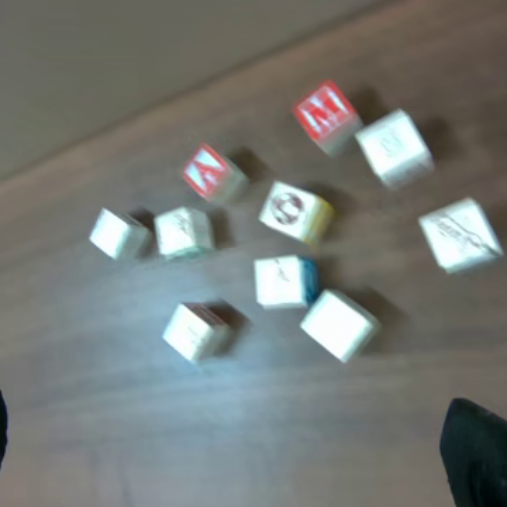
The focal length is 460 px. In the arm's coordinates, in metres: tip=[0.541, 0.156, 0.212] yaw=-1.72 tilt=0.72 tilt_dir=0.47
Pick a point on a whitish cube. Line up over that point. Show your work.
Whitish cube: at (338, 324)
Spot straight below the gripper: (384, 352)
Offset right in the image: about -0.021 m
Offset up in the image: about 0.017 m
Image right, in the arm's axes = (cos(yaw), sin(yaw)) = (cos(-1.72), sin(-1.72)) = (-0.149, -0.989)
Image up, in the arm's axes = (-sin(yaw), cos(yaw)) = (0.989, -0.149)
Move = offset right * image right + offset up * image up = -0.021 * (-0.149, -0.989) + 0.017 * (0.989, -0.149) = (0.020, 0.018) m
Goal = tip + move = (0.541, 0.156) + (0.020, 0.018) = (0.561, 0.174) m
Distance to move = sqrt(0.020^2 + 0.018^2) = 0.027 m
Already lined up (within 0.02 m)? 0.027 >= 0.02, so no
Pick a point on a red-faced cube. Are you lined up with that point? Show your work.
Red-faced cube: at (330, 120)
Spot straight below the gripper: (384, 352)
Offset right in the image: about -0.022 m
Offset up in the image: about 0.145 m
Image right, in the arm's axes = (cos(yaw), sin(yaw)) = (cos(-1.72), sin(-1.72)) = (-0.149, -0.989)
Image up, in the arm's axes = (-sin(yaw), cos(yaw)) = (0.989, -0.149)
Move = offset right * image right + offset up * image up = -0.022 * (-0.149, -0.989) + 0.145 * (0.989, -0.149) = (0.147, 0.000) m
Goal = tip + move = (0.541, 0.156) + (0.147, 0.000) = (0.688, 0.156) m
Distance to move = sqrt(0.147^2 + 0.000^2) = 0.147 m
Lined up (within 0.02 m)? 0.147 >= 0.02, so no
